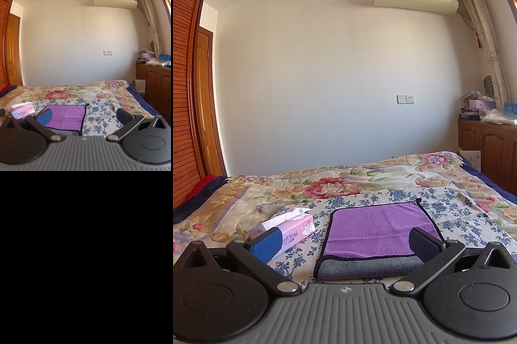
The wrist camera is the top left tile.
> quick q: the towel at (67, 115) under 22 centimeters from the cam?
No
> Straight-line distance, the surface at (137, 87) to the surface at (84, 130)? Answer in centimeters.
153.5
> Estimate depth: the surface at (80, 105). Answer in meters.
0.665
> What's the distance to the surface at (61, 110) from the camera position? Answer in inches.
23.3
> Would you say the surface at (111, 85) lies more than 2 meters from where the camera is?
No
